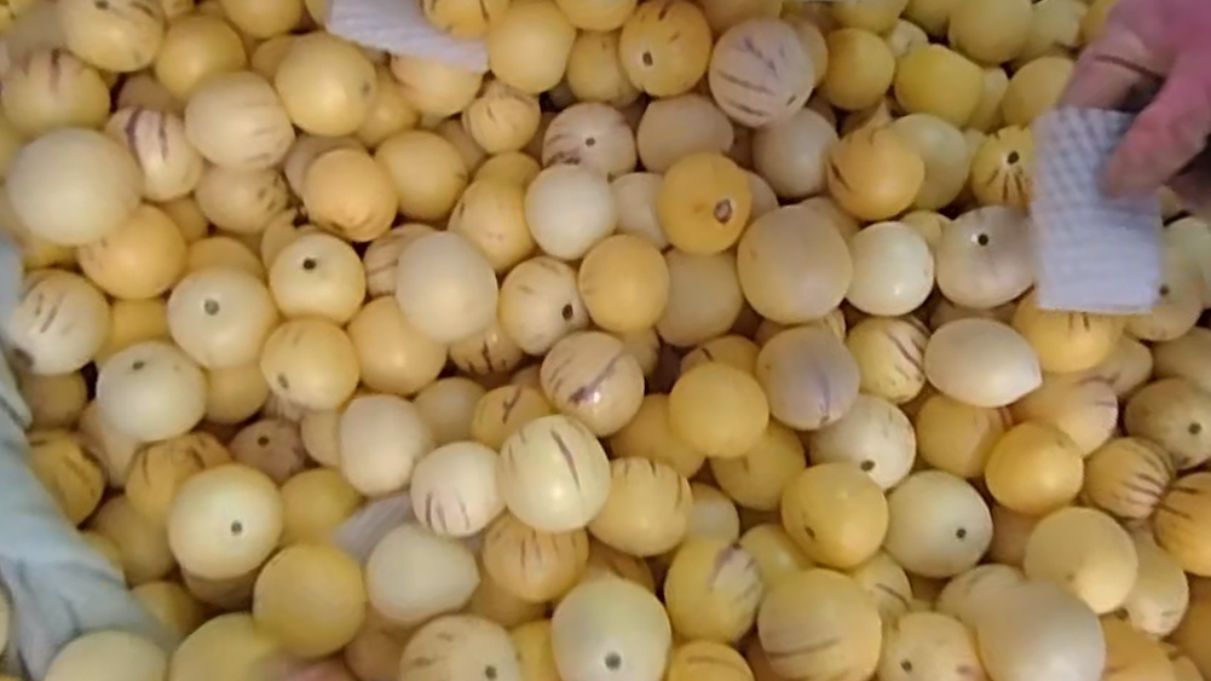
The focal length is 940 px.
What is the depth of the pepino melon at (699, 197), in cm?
47.6
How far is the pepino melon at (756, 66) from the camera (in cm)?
49.0
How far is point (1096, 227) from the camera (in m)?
0.374
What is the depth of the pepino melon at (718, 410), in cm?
45.4
